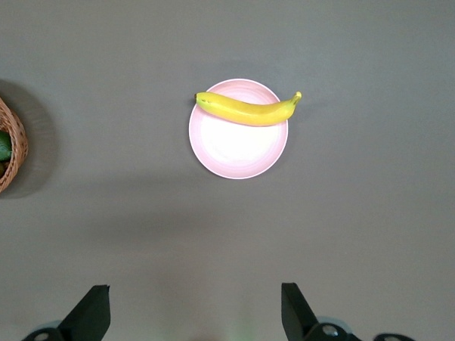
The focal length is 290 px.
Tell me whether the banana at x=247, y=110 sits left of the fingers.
No

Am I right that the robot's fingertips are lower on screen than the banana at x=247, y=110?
Yes.

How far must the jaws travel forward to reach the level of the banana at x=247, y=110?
The banana at x=247, y=110 is 410 millimetres ahead.

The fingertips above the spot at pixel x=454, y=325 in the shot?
Yes.

